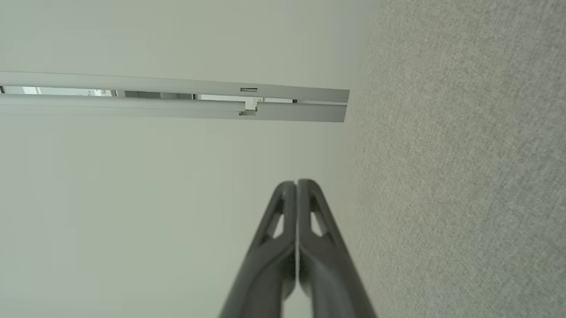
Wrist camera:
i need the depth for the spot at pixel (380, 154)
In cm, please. 32.0 centimetres
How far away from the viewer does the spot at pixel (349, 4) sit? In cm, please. 68.9 centimetres
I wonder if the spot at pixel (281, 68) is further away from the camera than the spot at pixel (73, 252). No
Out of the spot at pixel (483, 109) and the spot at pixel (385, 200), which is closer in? The spot at pixel (483, 109)
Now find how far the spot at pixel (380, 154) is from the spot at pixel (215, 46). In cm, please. 49.9 centimetres
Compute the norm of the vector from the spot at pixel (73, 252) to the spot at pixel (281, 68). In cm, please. 73.4 centimetres
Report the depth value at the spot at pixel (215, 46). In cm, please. 71.0 centimetres
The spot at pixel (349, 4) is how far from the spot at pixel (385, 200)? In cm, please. 51.0 centimetres
